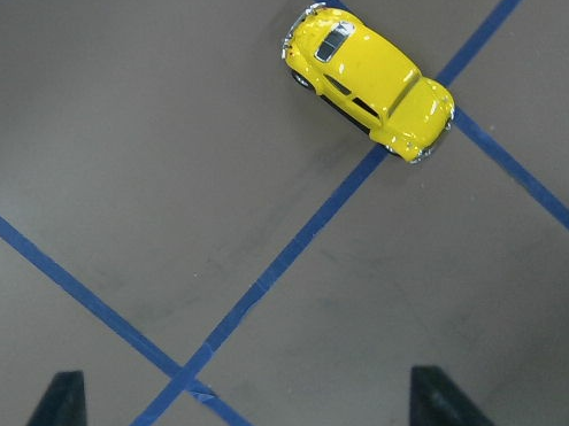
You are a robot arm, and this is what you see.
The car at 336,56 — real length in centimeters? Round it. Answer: 11 cm
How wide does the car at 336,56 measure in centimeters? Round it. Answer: 5 cm
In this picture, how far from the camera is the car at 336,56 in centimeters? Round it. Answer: 30 cm
